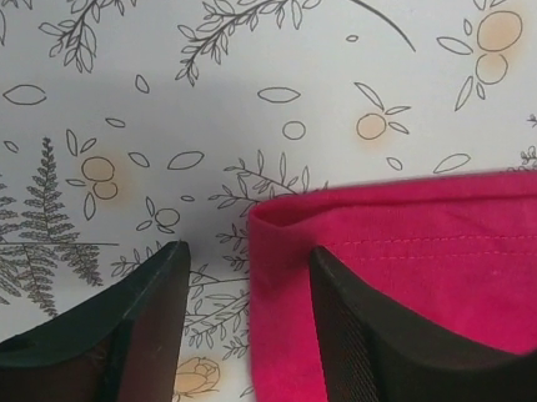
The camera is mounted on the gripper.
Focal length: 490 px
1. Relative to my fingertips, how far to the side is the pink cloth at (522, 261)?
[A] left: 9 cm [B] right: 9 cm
[B]
